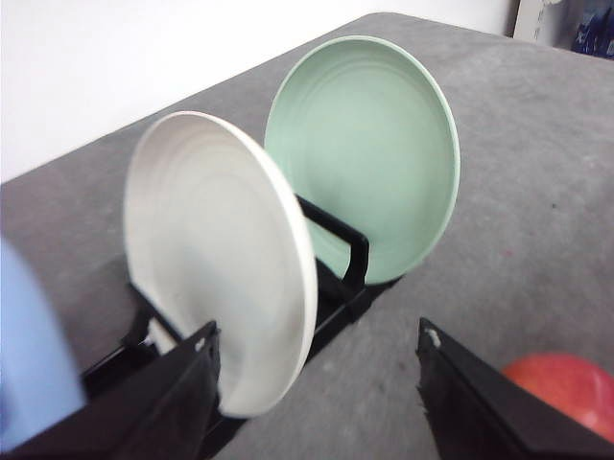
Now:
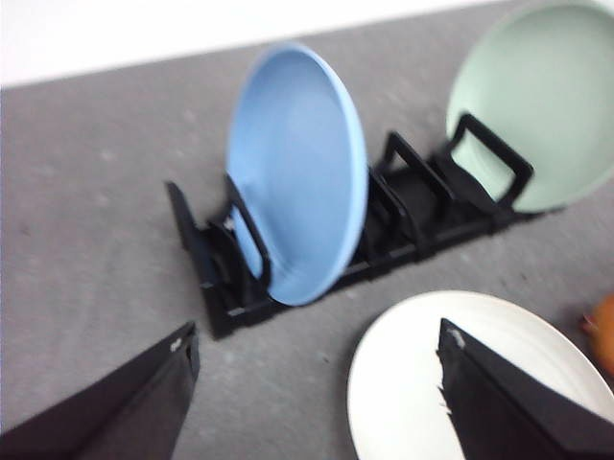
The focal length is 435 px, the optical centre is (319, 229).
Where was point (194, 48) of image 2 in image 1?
out of view
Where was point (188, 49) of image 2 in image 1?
out of view
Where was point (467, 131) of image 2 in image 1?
hidden
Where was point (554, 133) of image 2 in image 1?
[380, 186]
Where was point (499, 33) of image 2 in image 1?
[285, 90]
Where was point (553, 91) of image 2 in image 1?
[363, 140]
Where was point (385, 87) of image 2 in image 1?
hidden
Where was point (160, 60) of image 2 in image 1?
out of view
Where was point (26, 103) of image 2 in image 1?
out of view
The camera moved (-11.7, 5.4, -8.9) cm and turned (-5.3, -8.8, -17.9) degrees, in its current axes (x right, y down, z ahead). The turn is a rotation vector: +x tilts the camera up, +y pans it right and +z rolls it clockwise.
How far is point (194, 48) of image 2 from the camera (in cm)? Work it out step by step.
Match in image 1: out of view, so can't triangulate
Depth ≈ 67.8 cm
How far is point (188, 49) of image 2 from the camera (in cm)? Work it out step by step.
Match in image 1: out of view, so can't triangulate
Depth ≈ 67.5 cm
